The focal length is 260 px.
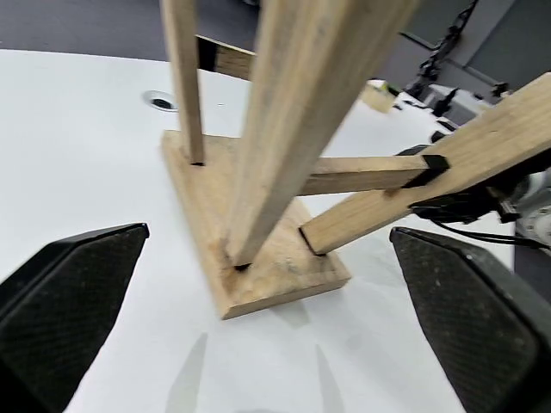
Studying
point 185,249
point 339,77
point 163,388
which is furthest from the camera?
point 185,249

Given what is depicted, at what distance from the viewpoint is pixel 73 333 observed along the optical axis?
0.06 m

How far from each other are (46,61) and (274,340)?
45.1cm

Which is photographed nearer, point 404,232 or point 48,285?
point 48,285

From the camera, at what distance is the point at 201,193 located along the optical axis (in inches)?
10.16

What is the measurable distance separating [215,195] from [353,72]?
0.20 metres

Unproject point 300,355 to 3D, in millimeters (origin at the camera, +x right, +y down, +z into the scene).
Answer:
(21, 115, 223)

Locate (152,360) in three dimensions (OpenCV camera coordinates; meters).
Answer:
(-0.085, 0.096, 0.180)

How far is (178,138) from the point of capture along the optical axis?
30.5 cm

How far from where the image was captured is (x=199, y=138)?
0.27 metres

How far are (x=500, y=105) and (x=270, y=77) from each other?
0.17m

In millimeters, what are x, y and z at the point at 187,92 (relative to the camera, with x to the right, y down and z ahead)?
(-76, -110, 223)

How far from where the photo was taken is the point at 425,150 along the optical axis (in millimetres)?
204

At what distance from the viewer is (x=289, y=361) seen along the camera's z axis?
0.707 feet

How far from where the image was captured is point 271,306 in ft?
0.79

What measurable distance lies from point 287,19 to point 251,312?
0.21 metres

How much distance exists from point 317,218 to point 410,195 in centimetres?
8.8

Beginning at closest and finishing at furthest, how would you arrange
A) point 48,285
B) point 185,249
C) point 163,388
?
point 48,285
point 163,388
point 185,249

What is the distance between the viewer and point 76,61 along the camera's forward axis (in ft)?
1.20

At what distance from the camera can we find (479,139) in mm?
178

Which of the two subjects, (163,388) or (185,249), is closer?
(163,388)

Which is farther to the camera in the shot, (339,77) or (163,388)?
(163,388)

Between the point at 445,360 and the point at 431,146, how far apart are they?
0.585 feet
